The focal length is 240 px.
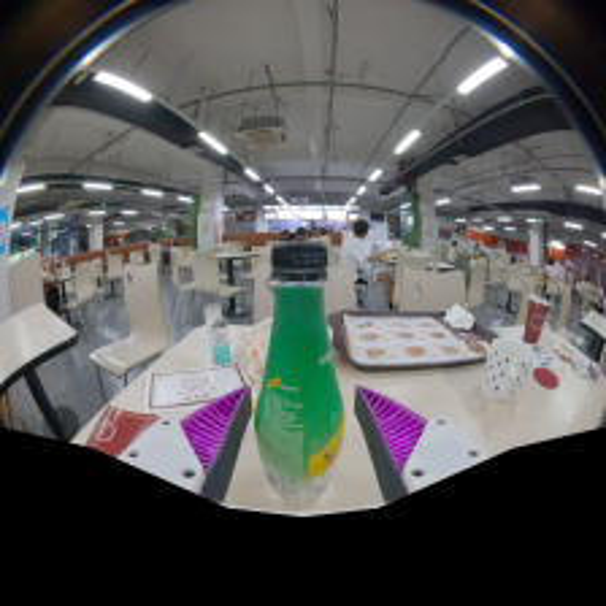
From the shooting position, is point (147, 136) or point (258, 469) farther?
point (147, 136)

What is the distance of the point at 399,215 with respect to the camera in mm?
6934

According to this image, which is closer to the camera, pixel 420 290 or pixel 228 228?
pixel 420 290

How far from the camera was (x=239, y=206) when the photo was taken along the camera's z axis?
721.9 centimetres

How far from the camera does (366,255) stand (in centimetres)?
242.4

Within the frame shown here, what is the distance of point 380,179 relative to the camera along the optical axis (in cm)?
662.1

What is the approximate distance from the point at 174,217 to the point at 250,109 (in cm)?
497.0

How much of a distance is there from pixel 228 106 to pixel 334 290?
14.482 feet

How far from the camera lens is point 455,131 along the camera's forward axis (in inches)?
109.97

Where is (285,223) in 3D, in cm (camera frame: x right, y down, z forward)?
(-59.6, -245.0, 709.6)

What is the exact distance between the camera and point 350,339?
50.4 cm

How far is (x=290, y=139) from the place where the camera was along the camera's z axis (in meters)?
4.555

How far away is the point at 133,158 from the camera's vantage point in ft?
11.916

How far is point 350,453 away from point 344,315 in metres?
0.459

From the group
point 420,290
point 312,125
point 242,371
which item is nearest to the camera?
point 242,371

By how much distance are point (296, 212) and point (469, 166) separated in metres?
5.436

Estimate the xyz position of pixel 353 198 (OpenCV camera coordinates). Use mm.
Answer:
(1542, -3268, 6915)
